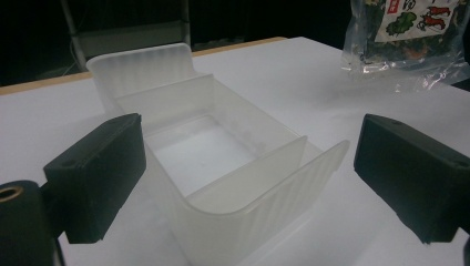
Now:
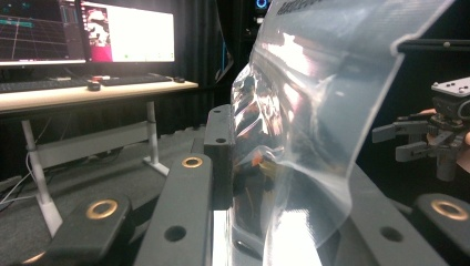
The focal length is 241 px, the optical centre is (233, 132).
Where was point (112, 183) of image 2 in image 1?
hidden
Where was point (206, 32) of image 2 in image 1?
out of view
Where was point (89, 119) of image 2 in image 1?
[124, 13]
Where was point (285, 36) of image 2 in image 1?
out of view
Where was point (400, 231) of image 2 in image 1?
on the gripper
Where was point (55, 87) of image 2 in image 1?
out of view
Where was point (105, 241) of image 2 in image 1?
on the gripper
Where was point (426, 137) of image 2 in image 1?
out of view
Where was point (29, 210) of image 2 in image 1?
hidden
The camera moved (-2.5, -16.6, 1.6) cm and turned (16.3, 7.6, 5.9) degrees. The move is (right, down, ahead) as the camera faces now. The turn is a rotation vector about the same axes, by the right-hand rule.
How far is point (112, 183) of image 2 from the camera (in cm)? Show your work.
Same point in image 1: hidden, so can't triangulate
Estimated depth ≈ 173.3 cm
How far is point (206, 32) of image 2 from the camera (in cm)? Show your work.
Same point in image 1: out of view, so can't triangulate
Estimated depth ≈ 238.6 cm
